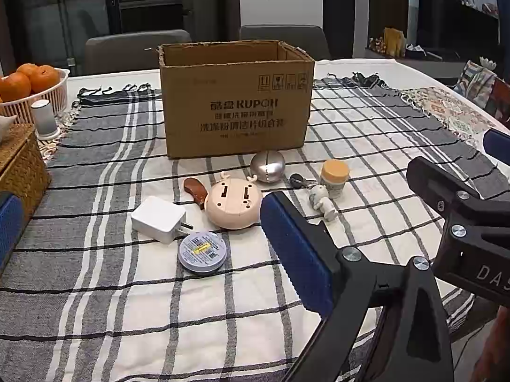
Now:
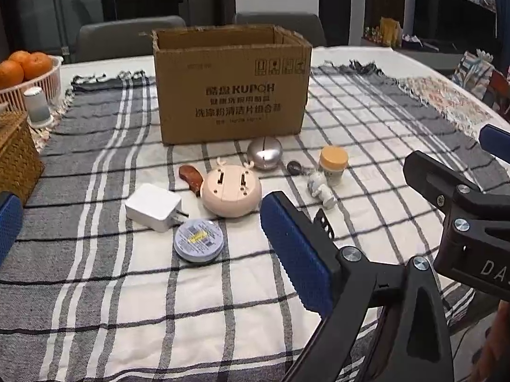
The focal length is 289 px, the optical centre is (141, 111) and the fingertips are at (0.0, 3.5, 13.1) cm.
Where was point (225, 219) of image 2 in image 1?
[228, 231]
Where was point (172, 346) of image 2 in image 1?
[176, 353]
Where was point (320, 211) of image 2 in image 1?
[321, 223]
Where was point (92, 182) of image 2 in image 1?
[98, 194]
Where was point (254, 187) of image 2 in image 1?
[257, 200]
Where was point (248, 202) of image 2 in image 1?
[250, 214]
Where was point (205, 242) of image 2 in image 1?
[209, 253]
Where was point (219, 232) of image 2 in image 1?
[222, 243]
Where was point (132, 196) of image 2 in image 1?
[137, 208]
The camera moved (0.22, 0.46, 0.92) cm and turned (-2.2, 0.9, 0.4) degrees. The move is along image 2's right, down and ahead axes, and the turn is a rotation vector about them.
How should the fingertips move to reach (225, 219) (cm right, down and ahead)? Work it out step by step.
In image 1: (228, 231)
Lens distortion: too large to triangulate
Depth ≈ 29.9 cm
Right of the camera ≈ 9.5 cm
Down from the camera ≈ 12.2 cm
Offset = (right, down, depth) − fingertips = (9.5, 12.2, 29.9) − (0.0, 3.5, 13.1) = (9.5, 8.7, 16.8) cm
Between the fingers? no
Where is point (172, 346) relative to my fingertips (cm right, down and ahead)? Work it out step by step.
In image 1: (176, 353)
Lens distortion: too large to triangulate
Depth ≈ 17.7 cm
Right of the camera ≈ 2.5 cm
Down from the camera ≈ 19.2 cm
Offset = (right, down, depth) − fingertips = (2.5, 19.2, 17.7) − (0.0, 3.5, 13.1) = (2.5, 15.7, 4.6) cm
Between the fingers? no
